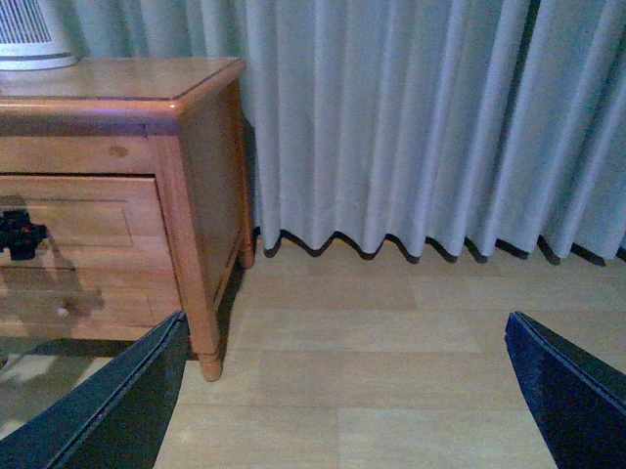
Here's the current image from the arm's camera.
closer to camera (the spot at 297,305 vs the spot at 111,415)	The spot at 111,415
farther-by the spot at 235,418 vs the spot at 22,203	14.8cm
depth of the spot at 448,198	100.6cm
the spot at 467,152 depth	91.8cm
the spot at 92,197 camera depth	51.7cm
